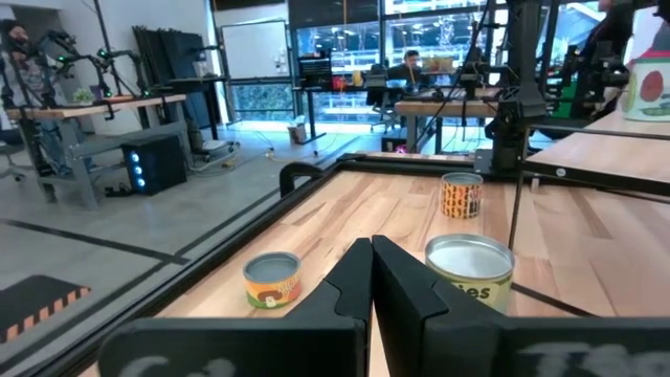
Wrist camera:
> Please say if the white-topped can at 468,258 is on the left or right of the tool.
right
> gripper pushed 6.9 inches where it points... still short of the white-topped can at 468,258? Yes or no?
no
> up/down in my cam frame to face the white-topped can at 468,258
down
